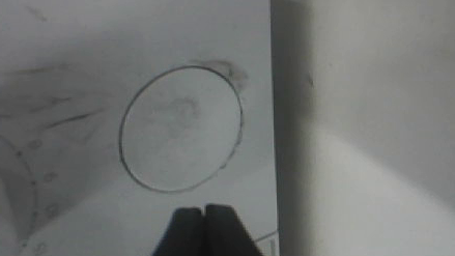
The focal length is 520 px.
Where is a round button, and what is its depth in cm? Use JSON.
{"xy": [180, 129], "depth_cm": 13.5}
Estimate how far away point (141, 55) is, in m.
0.123
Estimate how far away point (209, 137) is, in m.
0.140
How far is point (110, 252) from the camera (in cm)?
13.9
